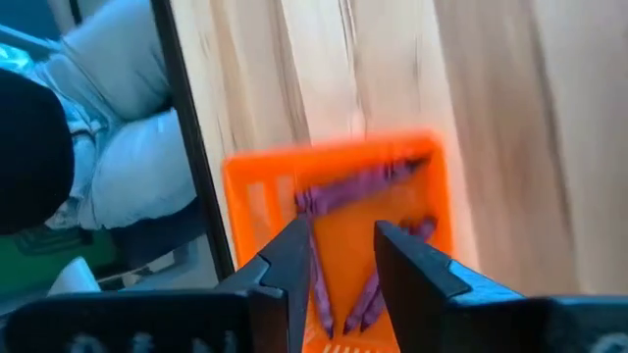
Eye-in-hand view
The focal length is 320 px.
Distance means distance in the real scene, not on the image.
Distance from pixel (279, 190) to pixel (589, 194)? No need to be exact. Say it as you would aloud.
Sixteen centimetres.
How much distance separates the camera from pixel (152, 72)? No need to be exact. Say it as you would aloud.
Thirty-seven centimetres.
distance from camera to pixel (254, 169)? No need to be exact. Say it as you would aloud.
Seventeen centimetres.
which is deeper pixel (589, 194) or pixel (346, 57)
Pixel (346, 57).
